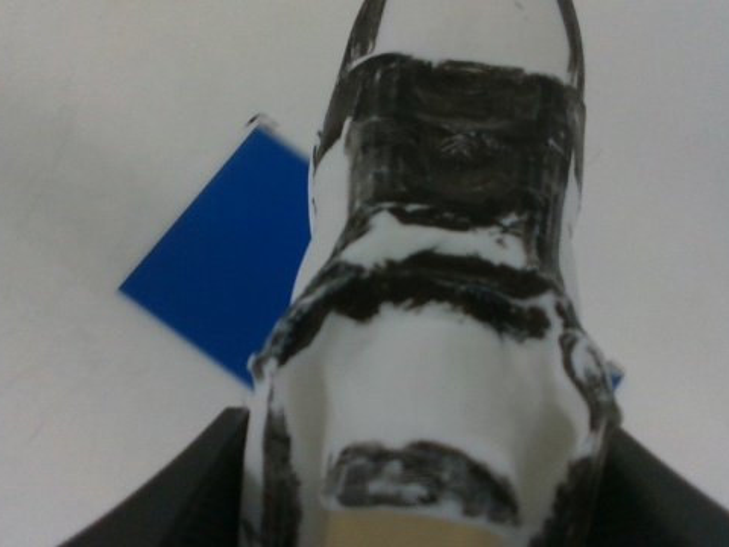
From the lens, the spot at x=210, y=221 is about 29 cm away.
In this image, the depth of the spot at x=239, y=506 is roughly 10 cm.
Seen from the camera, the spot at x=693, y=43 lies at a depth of 32 cm.
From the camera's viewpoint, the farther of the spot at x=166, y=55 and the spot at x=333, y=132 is the spot at x=166, y=55.
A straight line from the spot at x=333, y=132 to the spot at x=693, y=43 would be 27 cm long.
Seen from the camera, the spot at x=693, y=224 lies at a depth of 30 cm.
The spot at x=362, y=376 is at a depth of 8 cm.
